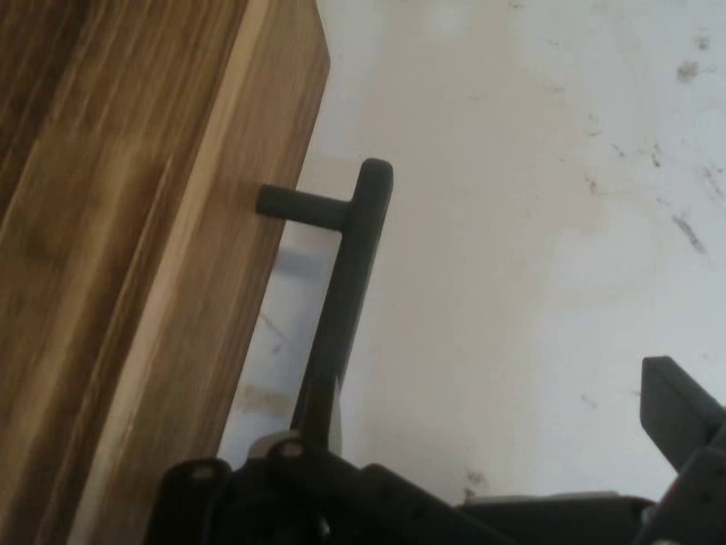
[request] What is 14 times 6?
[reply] 84
[request] If you measured from the camera, how much farther would point (463, 422) be than the handle located at (346, 274)?
[reply] approximately 0.046 m
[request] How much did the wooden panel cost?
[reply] I can't tell what the wooden panel cost from a photo.
[request] What is the distance between the camera and point (686, 357)?
[reply] approximately 0.335 m
[request] Based on this photo, what's the distance between point (563, 449) and point (296, 303)?
[reply] approximately 0.149 m
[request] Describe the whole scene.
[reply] A brown wooden panel with a dark bar handle fills the left side of the view. Behind it is a pale surface with smudges and scuff marks. Black gripper parts come in along the bottom and right edges.
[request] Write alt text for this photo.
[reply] A black gripper reaches toward a dark bar handle on a brown wooden panel, with a marked pale surface behind.
[request] Please determine how far apart point (256, 410) and the handle located at (346, 274) are.
[reply] approximately 0.100 m
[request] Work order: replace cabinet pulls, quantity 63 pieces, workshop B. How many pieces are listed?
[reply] 63 pieces
